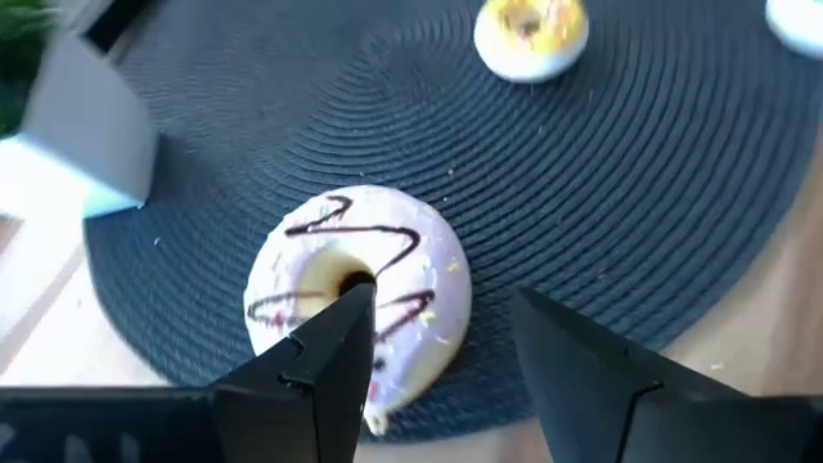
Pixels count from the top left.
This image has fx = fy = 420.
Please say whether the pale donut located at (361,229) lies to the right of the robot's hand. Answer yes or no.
No.
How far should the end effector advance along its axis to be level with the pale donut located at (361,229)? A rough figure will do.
4 centimeters or so.
